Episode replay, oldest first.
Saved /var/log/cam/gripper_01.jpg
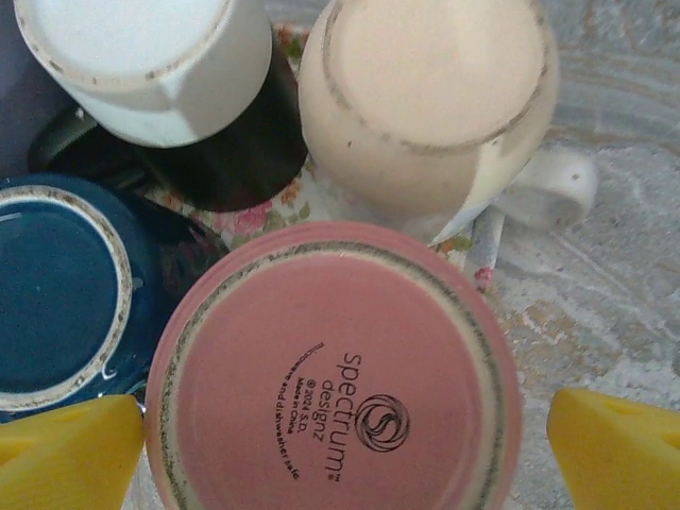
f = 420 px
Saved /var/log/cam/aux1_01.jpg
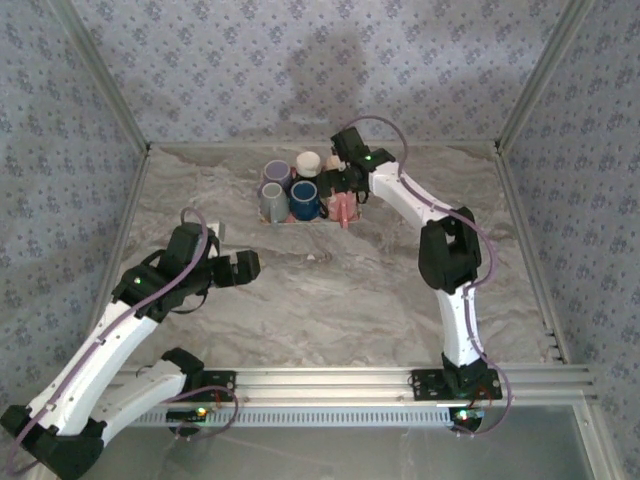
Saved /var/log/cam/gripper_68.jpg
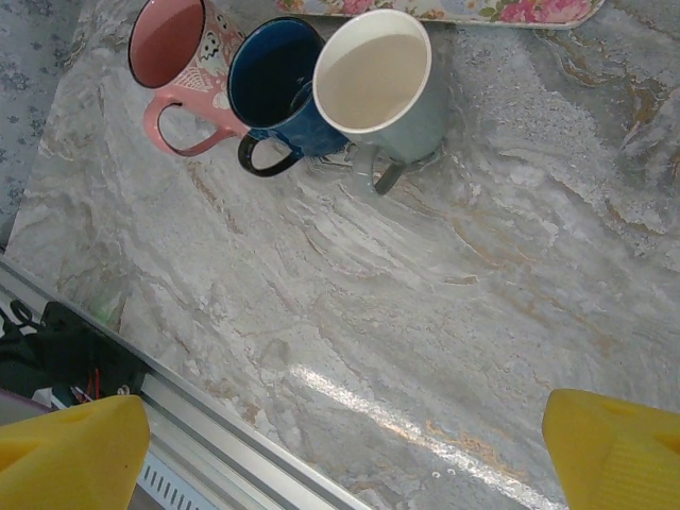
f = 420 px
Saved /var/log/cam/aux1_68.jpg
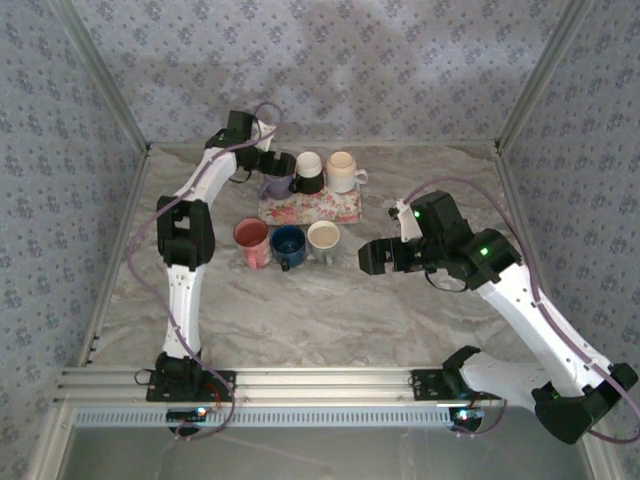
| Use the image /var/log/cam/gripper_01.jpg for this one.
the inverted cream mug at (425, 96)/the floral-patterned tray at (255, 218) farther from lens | the floral-patterned tray |
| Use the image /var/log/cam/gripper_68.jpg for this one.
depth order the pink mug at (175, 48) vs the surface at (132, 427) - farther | the pink mug at (175, 48) |
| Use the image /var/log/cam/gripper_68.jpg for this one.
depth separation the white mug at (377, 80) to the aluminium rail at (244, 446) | 10 centimeters |
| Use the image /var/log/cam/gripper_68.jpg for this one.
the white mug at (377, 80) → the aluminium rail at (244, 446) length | 34 centimeters |
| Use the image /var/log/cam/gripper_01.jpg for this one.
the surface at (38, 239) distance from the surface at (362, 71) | 11 centimeters |
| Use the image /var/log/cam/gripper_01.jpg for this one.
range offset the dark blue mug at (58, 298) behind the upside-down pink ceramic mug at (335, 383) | 4 centimeters |
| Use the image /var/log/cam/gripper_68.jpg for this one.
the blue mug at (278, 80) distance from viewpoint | 37 centimeters |
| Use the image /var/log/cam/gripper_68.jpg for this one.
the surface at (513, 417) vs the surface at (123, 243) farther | the surface at (123, 243) |
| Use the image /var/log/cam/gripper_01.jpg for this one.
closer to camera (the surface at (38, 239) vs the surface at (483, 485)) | the surface at (483, 485) |
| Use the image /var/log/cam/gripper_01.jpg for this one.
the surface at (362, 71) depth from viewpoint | 12 centimeters |
